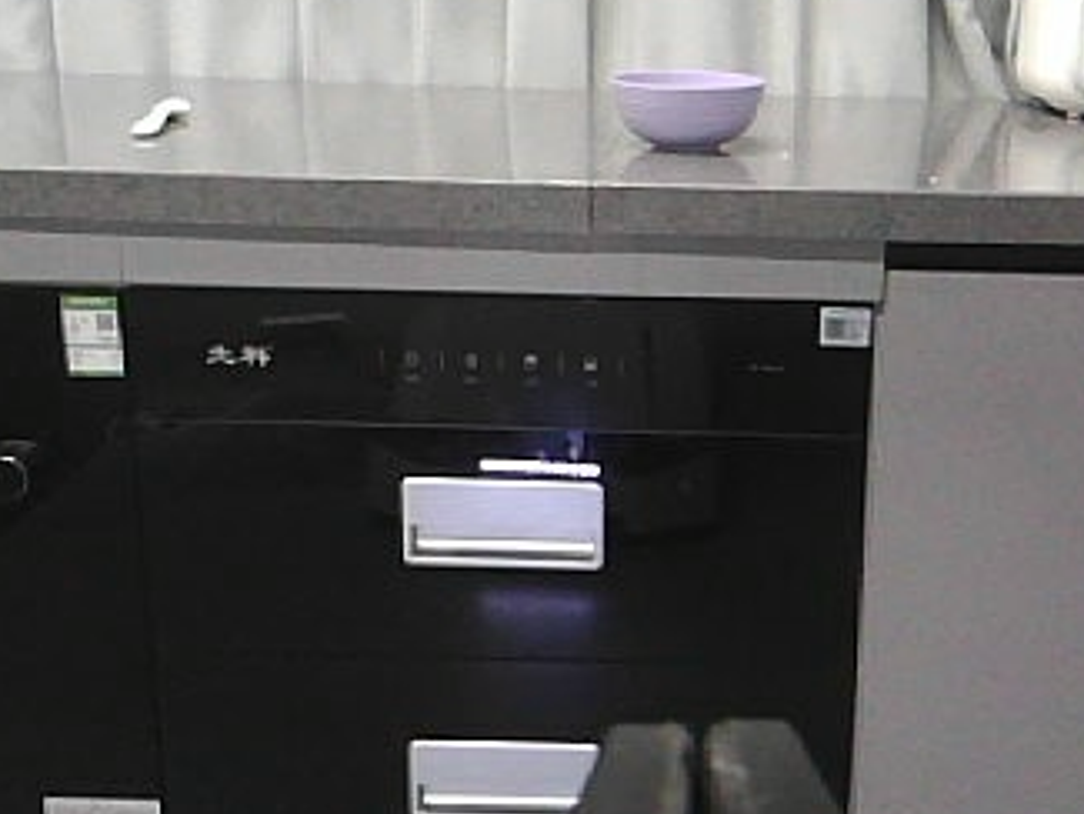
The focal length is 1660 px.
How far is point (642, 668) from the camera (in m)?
1.40
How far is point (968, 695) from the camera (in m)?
1.40
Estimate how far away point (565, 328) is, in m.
1.31
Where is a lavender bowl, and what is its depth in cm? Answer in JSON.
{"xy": [692, 108], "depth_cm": 137.4}
